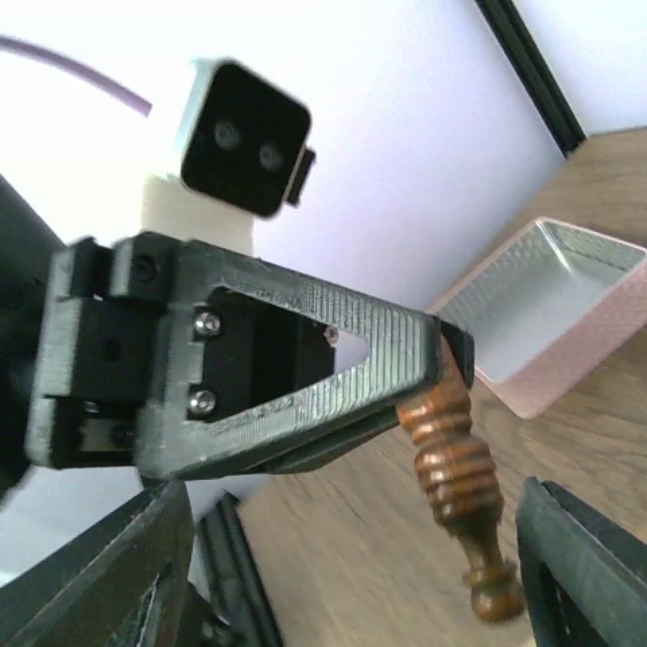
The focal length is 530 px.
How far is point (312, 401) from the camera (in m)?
0.126
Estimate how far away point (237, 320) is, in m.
0.150
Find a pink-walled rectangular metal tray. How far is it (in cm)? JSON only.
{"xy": [568, 290], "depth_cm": 55.2}
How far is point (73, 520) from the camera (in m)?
0.659
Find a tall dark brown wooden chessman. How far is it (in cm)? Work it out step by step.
Position in the image: (453, 464)
Opposite edges: (428, 391), (509, 618)
Span in the image = sqrt((509 - 428)^2 + (618 - 391)^2) = 241 px
Real span ≈ 4.6 cm
Distance from the camera = focal length * real span / span in the image = 530 * 4.6 / 241 = 10.1 cm
